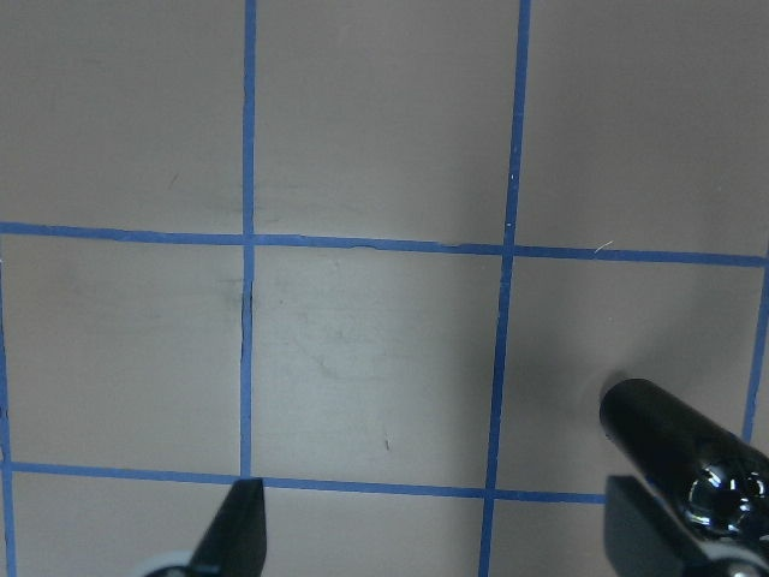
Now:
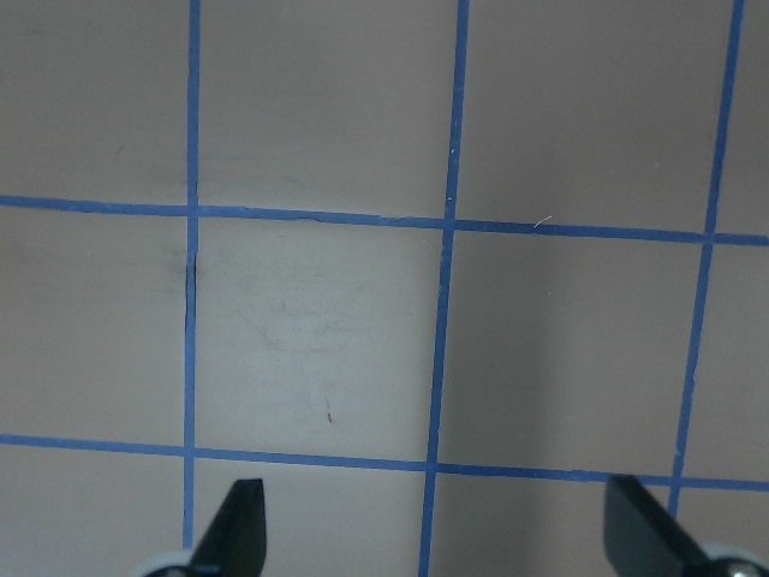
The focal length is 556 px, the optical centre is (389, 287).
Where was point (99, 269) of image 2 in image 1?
[153, 299]
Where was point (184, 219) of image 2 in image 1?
[240, 248]
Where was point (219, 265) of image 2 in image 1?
[275, 293]
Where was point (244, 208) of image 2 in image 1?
[301, 236]
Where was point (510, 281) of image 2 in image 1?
[569, 307]
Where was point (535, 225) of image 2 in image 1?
[595, 250]
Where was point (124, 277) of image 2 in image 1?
[179, 306]
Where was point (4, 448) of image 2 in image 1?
[58, 479]
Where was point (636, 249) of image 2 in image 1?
[697, 273]
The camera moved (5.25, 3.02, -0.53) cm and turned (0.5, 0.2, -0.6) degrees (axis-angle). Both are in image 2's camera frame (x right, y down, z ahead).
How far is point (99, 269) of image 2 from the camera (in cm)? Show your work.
Same point in image 1: (153, 299)
Lens distortion: small
With the camera's turn undone = (153, 299) rotated by (-0.5, -0.2, 0.6) degrees = (151, 301)
Parallax in x = 151 - 99 = 52 px
Pixels from centre = 151 - 389 = -238 px
Depth = (focal length · move right - pixels from centre · move ahead) / parallax = (556 · 5.25 - (-238) · (-0.53)) / 52 = (2919 - 126.14) / 52 = 2792.86 / 52 = 53.7 cm
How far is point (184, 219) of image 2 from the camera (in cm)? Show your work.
Same point in image 1: (240, 248)
Lens distortion: small
With the camera's turn undone = (240, 248) rotated by (-0.5, -0.2, 0.6) degrees = (238, 251)
Parallax in x = 238 - 184 = 54 px
Pixels from centre = 238 - 389 = -151 px
Depth = (focal length · move right - pixels from centre · move ahead) / parallax = (556 · 5.25 - (-151) · (-0.53)) / 54 = (2919 - 80.03) / 54 = 2838.97 / 54 = 52.6 cm
